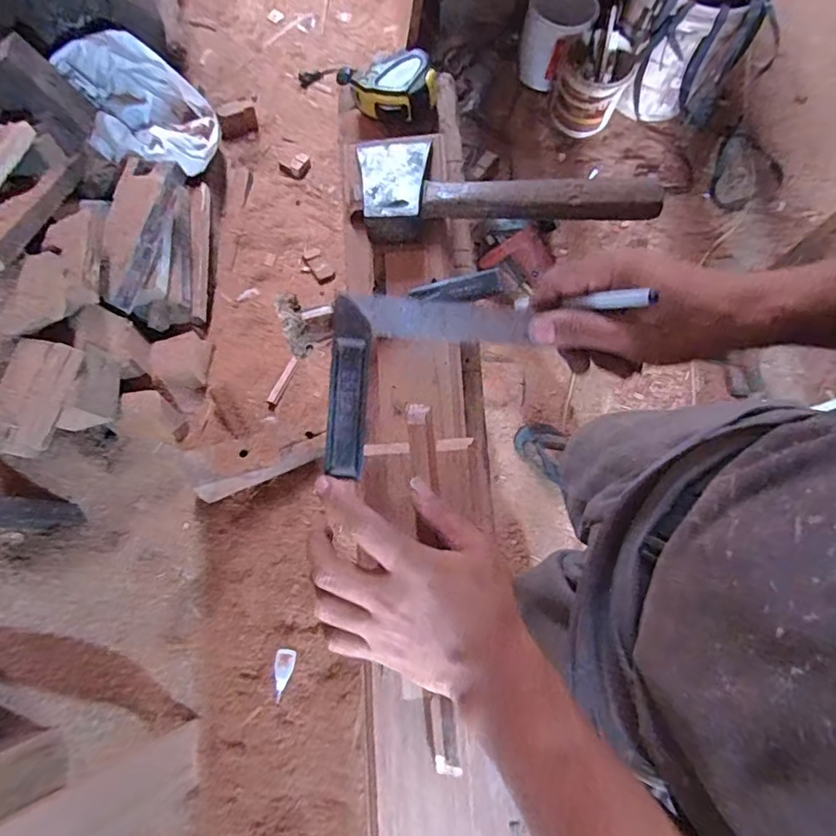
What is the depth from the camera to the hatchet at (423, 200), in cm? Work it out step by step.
Edge pixels: (362, 209), (658, 182)
Physical size across the line of sight ≈ 27.4 cm
Apparent size = √((658 - 362)² + (209 - 182)²) = 297 px
Focal length ≈ 540 px
Depth = focal length · physical size / apparent size = 540 · 27.4 / 297 = 49.8 cm
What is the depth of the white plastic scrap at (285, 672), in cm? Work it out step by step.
Edge pixels: (287, 648), (276, 701)
Physical size across the line of sight ≈ 9.5 cm
Apparent size = √((287 - 276)² + (701 - 648)²) = 54 px
Depth = focal length · physical size / apparent size = 540 · 9.5 / 54 = 95.0 cm
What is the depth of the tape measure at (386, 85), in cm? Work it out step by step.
Edge pixels: (336, 80), (436, 80)
Physical size across the line of sight ≈ 10.5 cm
Apparent size = 436 - 336 = 100 px
Depth = focal length · physical size / apparent size = 540 · 10.5 / 100 = 56.7 cm
